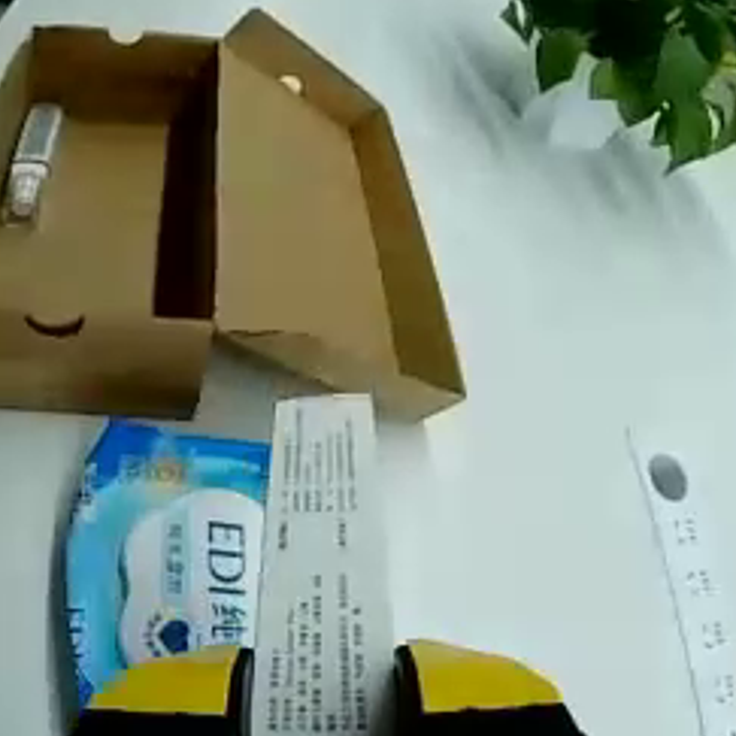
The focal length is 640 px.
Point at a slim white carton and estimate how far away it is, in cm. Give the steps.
Pixel: (322, 598)
Opposite edges: (255, 614), (392, 614)
Size in pixels = 392 - 255 = 137 px
True size ≈ 2.7 cm
Depth = focal length × true size / size in pixels = 640 × 2.7 / 137 = 12.6 cm
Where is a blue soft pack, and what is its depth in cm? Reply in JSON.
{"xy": [159, 576], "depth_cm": 26.2}
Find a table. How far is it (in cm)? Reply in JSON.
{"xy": [564, 380], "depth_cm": 46.5}
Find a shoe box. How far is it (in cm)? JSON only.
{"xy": [146, 213], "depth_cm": 44.2}
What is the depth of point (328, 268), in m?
0.402
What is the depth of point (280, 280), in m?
0.353
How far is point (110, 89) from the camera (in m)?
0.468
